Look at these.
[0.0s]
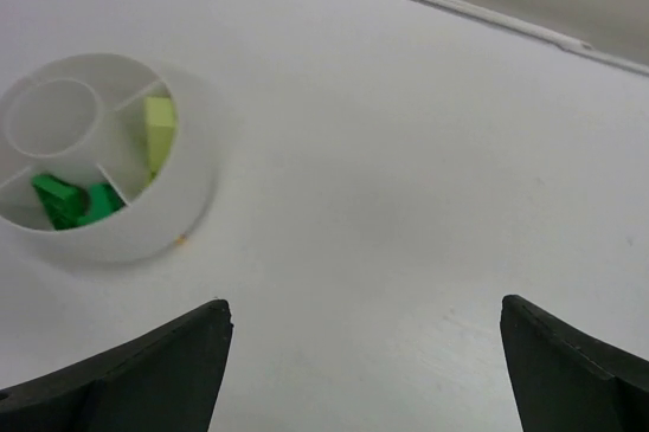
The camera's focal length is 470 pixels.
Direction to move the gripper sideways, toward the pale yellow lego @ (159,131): left.
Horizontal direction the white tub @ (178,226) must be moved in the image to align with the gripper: right.
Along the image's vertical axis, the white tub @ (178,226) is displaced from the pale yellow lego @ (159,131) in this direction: down.
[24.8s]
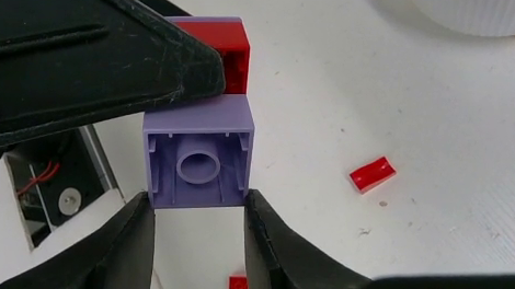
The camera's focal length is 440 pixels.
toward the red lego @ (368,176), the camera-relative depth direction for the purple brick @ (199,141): farther
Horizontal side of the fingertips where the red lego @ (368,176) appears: right
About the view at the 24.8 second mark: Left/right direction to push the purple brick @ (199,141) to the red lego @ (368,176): right.
